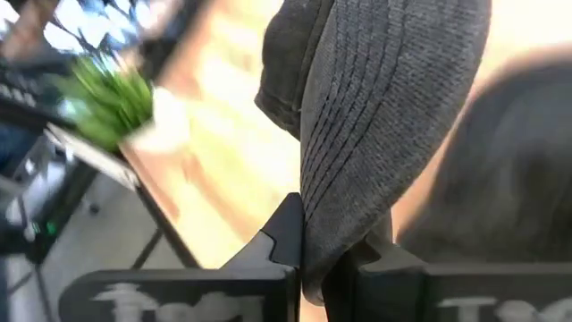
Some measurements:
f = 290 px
Q: Estimate the camera's range to pixel x=272, y=291. [inches] Digits only.
A: 1.4
Q: Tell me the distance from the camera to pixel x=53, y=244. [inches] Digits only.
A: 22.4
Q: how far away is pixel x=272, y=291 from pixel x=53, y=244
[inches] Digits only.
A: 28.2
Q: Along the viewing direction, how far away is pixel x=306, y=240? [inches] Digits only.
A: 3.4
Q: Is pixel x=87, y=93 more distant from the camera than 30 inches?
A: No.
